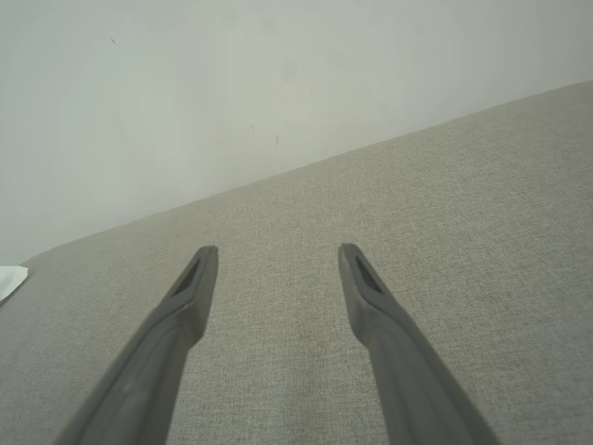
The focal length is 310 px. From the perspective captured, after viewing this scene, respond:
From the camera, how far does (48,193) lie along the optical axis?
2.158 feet

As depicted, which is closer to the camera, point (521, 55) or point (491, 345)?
point (491, 345)

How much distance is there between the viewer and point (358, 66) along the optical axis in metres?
0.492

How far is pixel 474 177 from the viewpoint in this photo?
0.260 m

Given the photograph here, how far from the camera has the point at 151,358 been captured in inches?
2.62

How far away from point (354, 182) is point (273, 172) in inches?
11.84

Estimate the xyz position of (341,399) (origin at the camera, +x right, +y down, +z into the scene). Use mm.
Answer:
(24, 96, 156)

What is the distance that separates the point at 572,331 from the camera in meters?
0.143

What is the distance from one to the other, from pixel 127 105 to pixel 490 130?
566 mm

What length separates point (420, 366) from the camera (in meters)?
0.064

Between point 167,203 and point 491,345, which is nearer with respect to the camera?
point 491,345

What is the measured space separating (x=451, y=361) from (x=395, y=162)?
223 mm

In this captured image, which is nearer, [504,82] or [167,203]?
[504,82]

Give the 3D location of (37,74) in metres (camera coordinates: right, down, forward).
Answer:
(-0.463, -0.266, 0.527)

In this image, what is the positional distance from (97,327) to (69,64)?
490 mm

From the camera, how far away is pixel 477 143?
303 millimetres

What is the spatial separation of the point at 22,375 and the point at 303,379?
28.2 centimetres

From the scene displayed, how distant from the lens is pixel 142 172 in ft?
2.013

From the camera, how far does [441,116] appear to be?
0.519 metres

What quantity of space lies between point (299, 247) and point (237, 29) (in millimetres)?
394

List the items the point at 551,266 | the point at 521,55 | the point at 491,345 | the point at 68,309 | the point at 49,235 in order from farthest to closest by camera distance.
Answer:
the point at 49,235, the point at 521,55, the point at 68,309, the point at 551,266, the point at 491,345

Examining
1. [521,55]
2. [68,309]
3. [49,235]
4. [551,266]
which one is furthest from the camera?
[49,235]

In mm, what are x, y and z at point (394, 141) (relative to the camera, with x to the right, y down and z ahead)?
(120, -98, 379)
